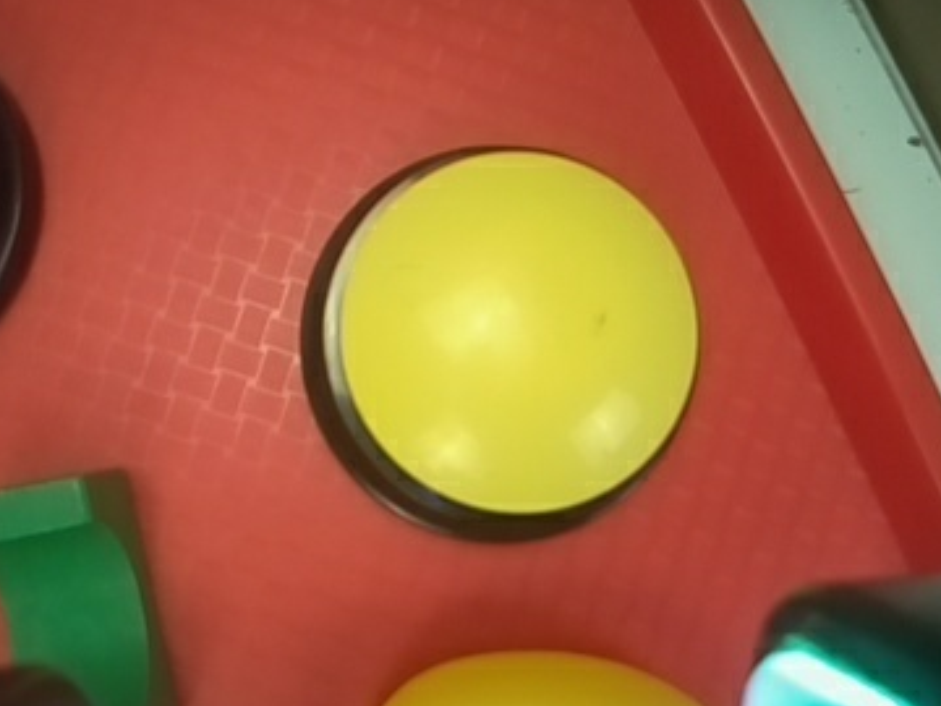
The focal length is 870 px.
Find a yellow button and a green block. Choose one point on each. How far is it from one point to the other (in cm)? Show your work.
Yellow button: at (513, 304), depth: about 16.3 cm
Green block: at (58, 547), depth: about 17.3 cm
Gap in the image plane: about 10.3 cm
Depth gap = 17.3 - 16.3 = 1.0 cm
Distance = sqrt(gap in the image plane^2 + depth gap^2) = sqrt(10.3^2 + 1.0^2) = 10.3 cm
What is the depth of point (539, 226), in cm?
16.5
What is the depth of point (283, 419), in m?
0.198
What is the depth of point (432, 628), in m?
0.200
